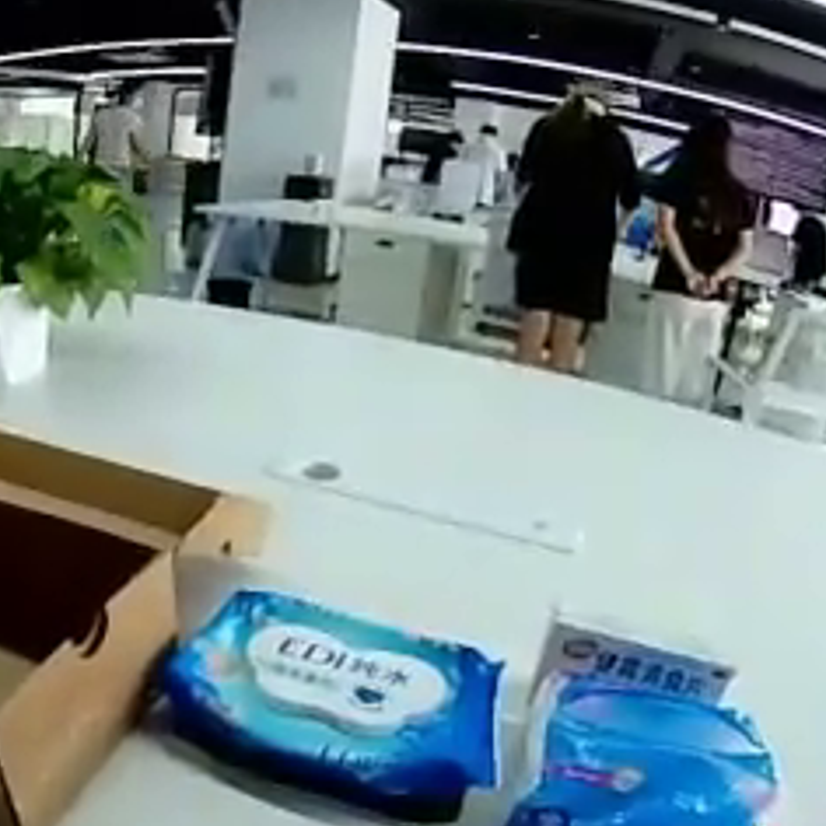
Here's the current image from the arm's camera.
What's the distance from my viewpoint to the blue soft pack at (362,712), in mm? Along the camera's viewing axis, the blue soft pack at (362,712) is 365 mm out.
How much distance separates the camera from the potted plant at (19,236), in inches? The range from the camera to the potted plant at (19,236) is 30 in.
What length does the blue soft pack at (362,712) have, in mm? The estimated length of the blue soft pack at (362,712) is 174 mm.
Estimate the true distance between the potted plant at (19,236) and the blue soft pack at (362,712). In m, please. A straight line from the potted plant at (19,236) to the blue soft pack at (362,712) would be 0.67 m long.
